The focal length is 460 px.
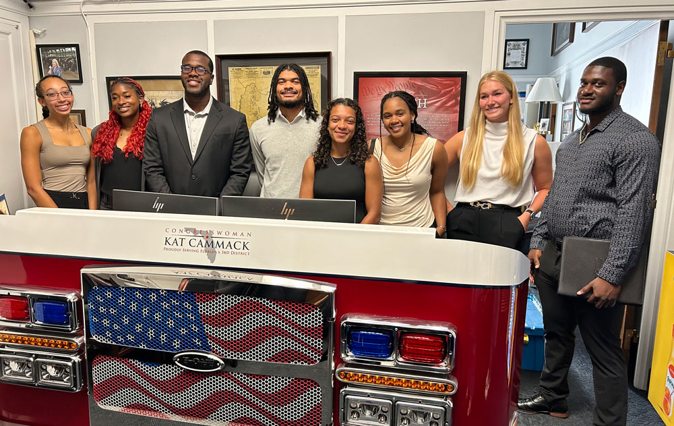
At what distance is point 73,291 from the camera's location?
1262mm

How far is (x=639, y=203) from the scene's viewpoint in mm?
2033

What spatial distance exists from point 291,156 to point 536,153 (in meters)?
1.40

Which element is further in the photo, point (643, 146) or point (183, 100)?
point (183, 100)

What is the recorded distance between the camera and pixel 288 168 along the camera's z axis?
9.07 feet

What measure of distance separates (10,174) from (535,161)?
405 centimetres

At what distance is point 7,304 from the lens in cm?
130

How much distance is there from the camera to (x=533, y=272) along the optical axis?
8.37 ft

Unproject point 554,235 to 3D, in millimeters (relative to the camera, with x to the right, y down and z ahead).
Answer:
(1088, 111, 2312)

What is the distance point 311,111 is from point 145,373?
76.8 inches

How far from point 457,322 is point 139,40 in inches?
142

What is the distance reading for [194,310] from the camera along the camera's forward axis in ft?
3.92

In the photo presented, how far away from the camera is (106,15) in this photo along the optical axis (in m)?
3.72

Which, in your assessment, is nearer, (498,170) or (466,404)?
(466,404)

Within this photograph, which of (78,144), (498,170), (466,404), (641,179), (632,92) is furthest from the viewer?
(632,92)

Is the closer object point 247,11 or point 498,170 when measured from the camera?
point 498,170

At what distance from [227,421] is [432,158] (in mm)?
1847

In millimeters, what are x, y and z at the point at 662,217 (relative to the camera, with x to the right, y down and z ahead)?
(2133, 27, 3029)

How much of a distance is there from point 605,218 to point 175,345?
76.1 inches

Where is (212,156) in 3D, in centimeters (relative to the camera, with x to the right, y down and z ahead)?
(-74, -33, 274)

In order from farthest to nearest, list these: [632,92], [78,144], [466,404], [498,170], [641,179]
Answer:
[632,92] → [78,144] → [498,170] → [641,179] → [466,404]

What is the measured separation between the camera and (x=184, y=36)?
3635 millimetres

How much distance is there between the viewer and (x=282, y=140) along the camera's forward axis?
2.79m
